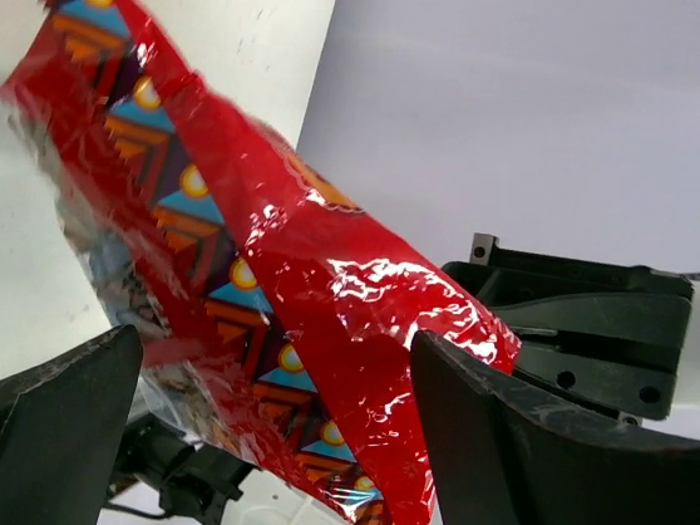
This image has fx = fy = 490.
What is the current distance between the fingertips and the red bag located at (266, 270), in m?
Around 0.020 m, I'd say.

